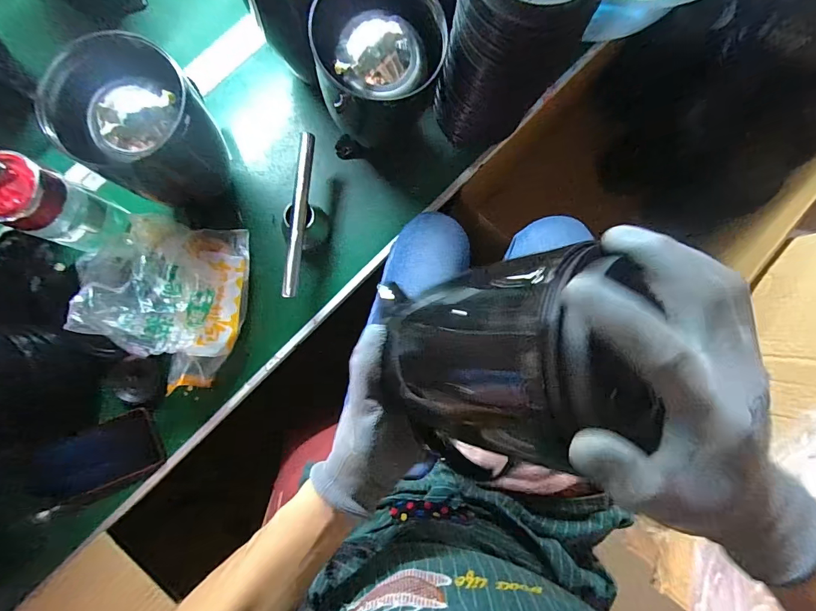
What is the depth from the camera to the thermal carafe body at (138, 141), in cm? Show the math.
Opposite edges: (34, 97), (241, 221)
Real size across the line of sight ≈ 27.0 cm
Size in pixels = √((241 − 34)² + (221 − 97)²) = 241 px
Focal length ≈ 420 px
Depth = focal length × real size ÷ size in pixels = 420 × 27.0 ÷ 241 = 47.1 cm
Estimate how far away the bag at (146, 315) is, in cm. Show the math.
Opposite edges: (69, 305), (247, 305)
Real size across the line of sight ≈ 20.2 cm
Size in pixels = 247 − 69 = 178 px
Depth = focal length × real size ÷ size in pixels = 420 × 20.2 ÷ 178 = 47.7 cm
